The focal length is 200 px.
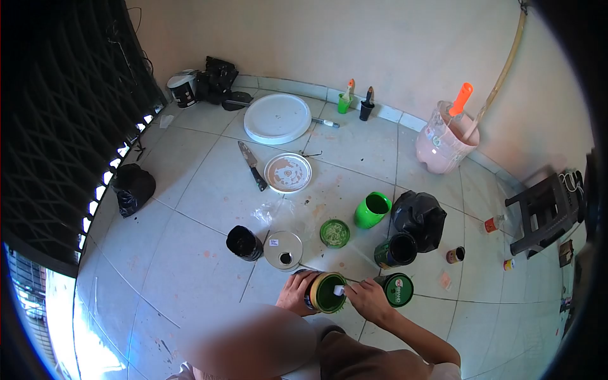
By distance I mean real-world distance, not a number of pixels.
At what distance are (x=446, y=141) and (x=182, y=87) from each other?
1.32m

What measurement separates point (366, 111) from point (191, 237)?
0.92 m

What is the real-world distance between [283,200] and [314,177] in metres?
0.16

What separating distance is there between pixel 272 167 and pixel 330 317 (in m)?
0.57

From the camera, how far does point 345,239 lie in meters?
0.63

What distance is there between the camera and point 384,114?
2.846ft

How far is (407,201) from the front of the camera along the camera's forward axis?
0.57 metres

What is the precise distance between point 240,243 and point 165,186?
450 mm

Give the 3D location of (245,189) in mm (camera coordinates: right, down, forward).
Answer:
(-206, -26, 693)

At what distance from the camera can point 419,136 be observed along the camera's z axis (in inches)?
28.31

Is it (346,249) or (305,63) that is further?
(305,63)

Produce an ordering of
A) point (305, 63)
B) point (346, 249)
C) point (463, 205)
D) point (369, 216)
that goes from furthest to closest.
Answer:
1. point (305, 63)
2. point (463, 205)
3. point (346, 249)
4. point (369, 216)

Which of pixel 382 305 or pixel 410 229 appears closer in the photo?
pixel 382 305

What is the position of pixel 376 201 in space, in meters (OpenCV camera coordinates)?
(0.216, 0.012, 0.541)

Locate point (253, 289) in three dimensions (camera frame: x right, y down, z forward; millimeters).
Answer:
(-151, 291, 550)

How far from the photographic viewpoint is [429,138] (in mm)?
638

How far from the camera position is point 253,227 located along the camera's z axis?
2.071ft

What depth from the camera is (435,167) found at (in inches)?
27.83

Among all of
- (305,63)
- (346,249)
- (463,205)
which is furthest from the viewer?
(305,63)

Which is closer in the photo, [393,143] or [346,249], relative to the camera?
[346,249]

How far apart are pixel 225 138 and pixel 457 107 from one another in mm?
905

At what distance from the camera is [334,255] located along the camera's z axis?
2.001 ft

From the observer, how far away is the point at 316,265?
0.59 meters
